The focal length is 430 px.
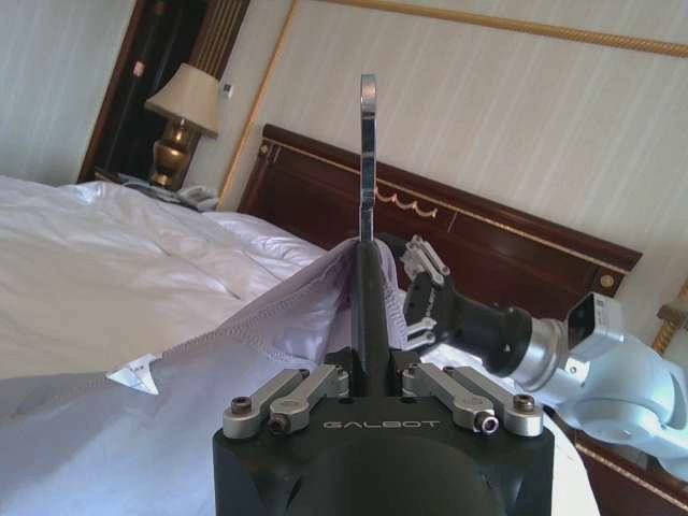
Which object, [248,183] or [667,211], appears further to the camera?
[248,183]

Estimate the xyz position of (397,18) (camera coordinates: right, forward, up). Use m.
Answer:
(0.268, 2.214, 1.290)

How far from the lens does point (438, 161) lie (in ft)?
6.763

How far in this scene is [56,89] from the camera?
309.5 cm

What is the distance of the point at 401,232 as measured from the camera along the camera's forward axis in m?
2.090

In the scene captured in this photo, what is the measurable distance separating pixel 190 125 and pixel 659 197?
239.6 centimetres

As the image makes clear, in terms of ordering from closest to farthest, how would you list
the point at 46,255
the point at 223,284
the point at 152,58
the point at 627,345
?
the point at 627,345, the point at 46,255, the point at 223,284, the point at 152,58

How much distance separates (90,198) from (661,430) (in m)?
1.782

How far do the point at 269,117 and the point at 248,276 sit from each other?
1673mm

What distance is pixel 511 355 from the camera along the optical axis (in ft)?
1.267

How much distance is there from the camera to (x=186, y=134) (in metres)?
2.601

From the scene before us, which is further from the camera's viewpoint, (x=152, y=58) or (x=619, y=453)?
(x=152, y=58)

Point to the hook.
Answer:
(368,151)

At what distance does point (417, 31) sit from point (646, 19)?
38.75 inches

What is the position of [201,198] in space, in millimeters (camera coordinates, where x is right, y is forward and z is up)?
(-837, 2447, 379)

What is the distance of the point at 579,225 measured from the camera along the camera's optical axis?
1.766 metres

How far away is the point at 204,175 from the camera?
276.7 centimetres

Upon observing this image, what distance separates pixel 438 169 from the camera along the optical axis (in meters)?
2.058
